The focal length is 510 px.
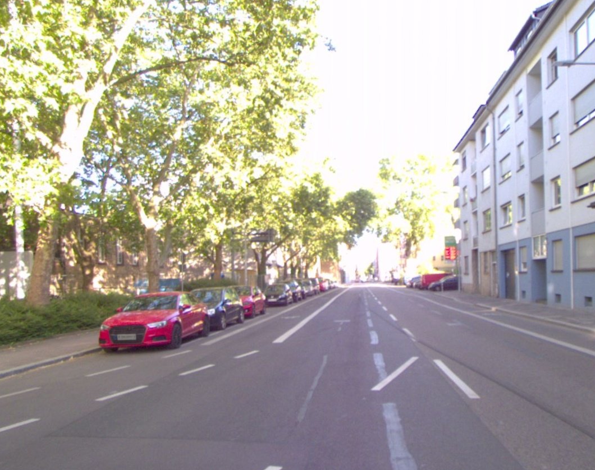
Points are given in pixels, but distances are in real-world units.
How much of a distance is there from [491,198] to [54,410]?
30.8m

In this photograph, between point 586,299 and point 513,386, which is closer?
point 513,386

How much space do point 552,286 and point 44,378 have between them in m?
20.2

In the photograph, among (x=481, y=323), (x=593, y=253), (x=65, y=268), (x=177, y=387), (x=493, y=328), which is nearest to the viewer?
(x=177, y=387)

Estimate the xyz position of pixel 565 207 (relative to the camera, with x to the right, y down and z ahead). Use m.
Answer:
(11.38, -1.16, 20.44)

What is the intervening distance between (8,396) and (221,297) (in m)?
10.6

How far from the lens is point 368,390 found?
7424mm

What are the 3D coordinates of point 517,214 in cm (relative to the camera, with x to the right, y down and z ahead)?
(1234, -109, 2710)

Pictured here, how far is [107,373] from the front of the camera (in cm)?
1042

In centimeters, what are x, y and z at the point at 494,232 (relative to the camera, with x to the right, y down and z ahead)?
(1306, -11, 3219)

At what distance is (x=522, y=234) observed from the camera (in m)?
26.3

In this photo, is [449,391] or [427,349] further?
[427,349]

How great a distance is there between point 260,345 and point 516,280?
2064 centimetres

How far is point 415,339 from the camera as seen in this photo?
519 inches

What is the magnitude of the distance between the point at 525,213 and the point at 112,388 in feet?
79.1

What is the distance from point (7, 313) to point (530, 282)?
73.2ft

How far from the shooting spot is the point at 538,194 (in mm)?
25035

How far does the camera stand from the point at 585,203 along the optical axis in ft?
60.8

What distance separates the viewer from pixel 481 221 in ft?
118

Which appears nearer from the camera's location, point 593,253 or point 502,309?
point 593,253

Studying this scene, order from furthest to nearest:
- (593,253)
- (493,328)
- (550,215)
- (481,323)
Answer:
(550,215)
(593,253)
(481,323)
(493,328)

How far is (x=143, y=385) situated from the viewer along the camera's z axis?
8.77 metres

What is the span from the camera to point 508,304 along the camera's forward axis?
25090 millimetres
